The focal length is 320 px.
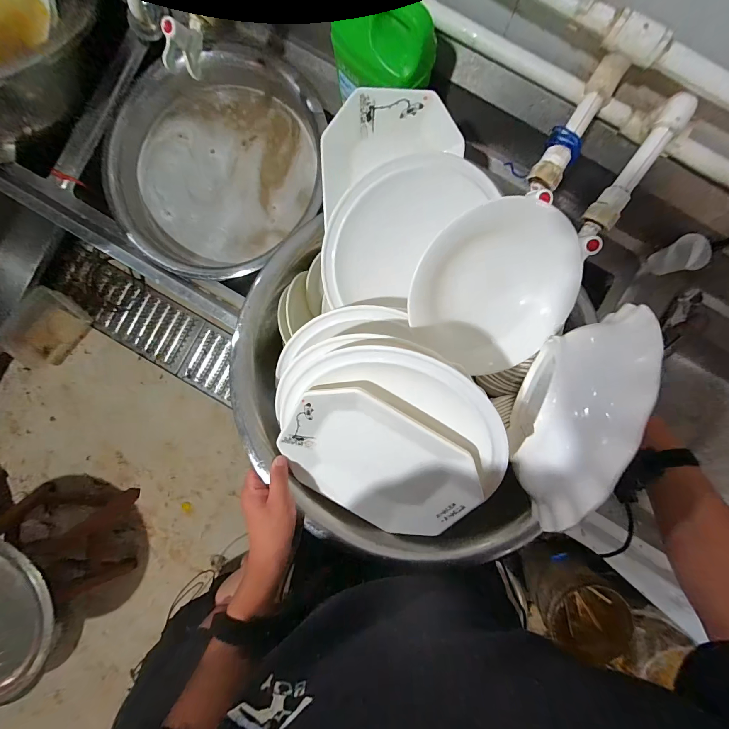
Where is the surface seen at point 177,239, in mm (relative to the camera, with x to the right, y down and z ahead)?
(-414, -275, 713)

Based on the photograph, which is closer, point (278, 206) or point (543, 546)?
point (278, 206)

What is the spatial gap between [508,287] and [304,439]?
352 millimetres

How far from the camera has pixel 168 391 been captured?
147.4 centimetres

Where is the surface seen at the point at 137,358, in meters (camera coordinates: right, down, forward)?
(-1.038, -0.027, 1.474)

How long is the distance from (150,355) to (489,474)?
5.097 feet

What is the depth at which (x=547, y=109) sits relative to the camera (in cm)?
51.0

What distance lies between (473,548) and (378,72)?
699 mm

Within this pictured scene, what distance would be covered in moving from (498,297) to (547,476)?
0.239 m

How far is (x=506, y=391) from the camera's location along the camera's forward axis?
21.83 inches

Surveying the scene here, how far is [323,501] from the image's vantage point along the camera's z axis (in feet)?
1.539

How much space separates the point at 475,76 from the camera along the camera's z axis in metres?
0.524

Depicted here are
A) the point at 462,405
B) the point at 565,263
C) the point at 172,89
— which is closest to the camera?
the point at 462,405

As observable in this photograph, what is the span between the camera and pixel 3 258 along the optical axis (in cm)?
145.9

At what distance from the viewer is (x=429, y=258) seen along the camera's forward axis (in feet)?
1.340

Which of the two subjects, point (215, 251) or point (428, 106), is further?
point (215, 251)

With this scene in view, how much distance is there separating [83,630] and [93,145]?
84.62 inches

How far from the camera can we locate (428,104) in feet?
1.398

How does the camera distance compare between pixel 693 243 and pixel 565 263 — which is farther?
pixel 693 243

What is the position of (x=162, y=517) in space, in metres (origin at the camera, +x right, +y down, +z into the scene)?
(-0.930, 0.705, 1.484)

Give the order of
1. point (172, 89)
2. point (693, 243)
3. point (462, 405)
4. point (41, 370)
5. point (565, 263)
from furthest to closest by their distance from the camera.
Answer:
point (41, 370) > point (172, 89) > point (693, 243) > point (565, 263) > point (462, 405)

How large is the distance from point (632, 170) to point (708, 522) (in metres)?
0.440

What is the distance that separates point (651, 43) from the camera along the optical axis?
1.200ft
